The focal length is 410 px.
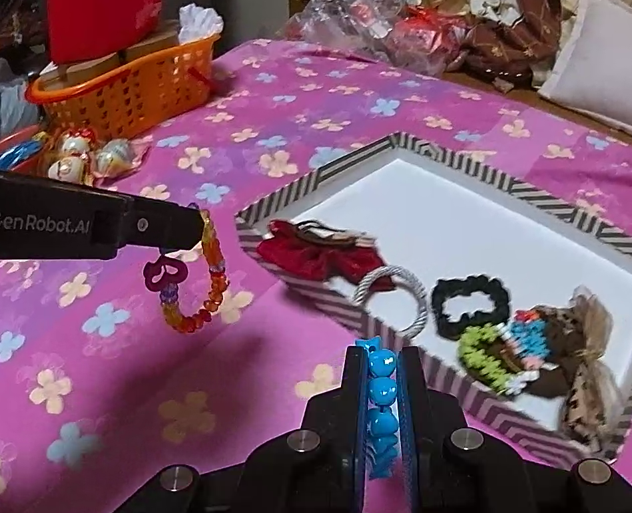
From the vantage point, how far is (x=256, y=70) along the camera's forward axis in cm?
73.8

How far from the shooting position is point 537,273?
318mm

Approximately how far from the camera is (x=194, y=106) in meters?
0.640

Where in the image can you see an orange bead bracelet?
(213,273)

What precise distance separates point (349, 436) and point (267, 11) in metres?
1.744

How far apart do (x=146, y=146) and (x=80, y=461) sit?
403 millimetres

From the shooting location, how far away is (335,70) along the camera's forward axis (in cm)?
76.5

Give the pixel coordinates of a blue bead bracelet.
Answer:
[384,399]

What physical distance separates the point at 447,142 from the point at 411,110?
0.339 ft

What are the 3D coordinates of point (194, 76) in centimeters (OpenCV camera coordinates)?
(-20.5, -28.7, 60.1)

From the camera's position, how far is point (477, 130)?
544 millimetres

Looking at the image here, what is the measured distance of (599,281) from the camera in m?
0.305

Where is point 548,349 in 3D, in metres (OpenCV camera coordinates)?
(0.150, 0.062, 0.232)

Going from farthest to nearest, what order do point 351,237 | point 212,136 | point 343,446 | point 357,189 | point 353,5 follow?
1. point 353,5
2. point 212,136
3. point 357,189
4. point 351,237
5. point 343,446

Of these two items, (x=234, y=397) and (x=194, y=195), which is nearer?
(x=234, y=397)

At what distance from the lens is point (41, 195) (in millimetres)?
86

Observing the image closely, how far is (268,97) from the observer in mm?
636

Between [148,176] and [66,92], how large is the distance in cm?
17.8

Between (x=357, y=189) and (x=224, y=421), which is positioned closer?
(x=224, y=421)
